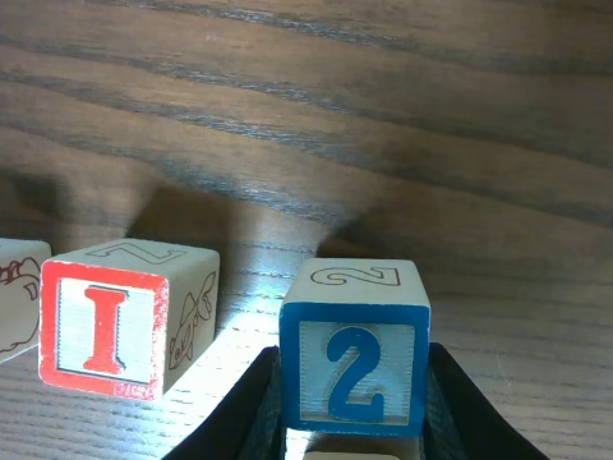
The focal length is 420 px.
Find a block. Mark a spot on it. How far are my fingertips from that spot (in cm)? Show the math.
Where the fingertips would meet: at (345, 380), depth ≈ 9.5 cm
Block: at (127, 288), depth ≈ 8.9 cm
Forward = object depth − fingertip depth = 8.9 − 9.5 = -0.6 cm
Right of the fingertips ≈ -4.7 cm
Down from the fingertips ≈ -2.2 cm
Distance = √(forward² + right² + down²) = √((-0.6)² + (-4.7)² + (-2.2)²) = 5.2 cm
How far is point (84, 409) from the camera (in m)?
0.127
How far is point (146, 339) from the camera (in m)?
0.090
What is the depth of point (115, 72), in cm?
11.3
